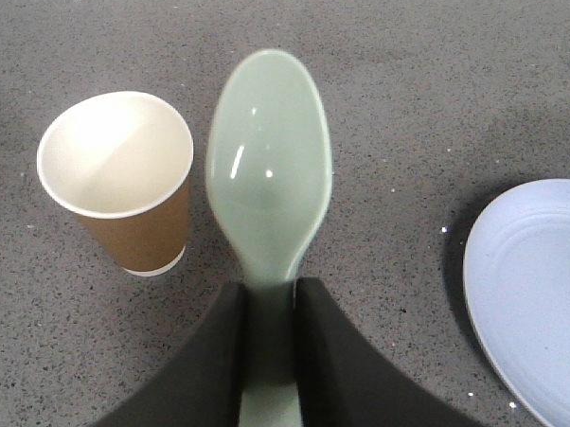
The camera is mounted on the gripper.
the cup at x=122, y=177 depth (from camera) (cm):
32.9
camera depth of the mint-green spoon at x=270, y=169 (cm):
12.4
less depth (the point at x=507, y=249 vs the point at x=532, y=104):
point at x=507, y=249
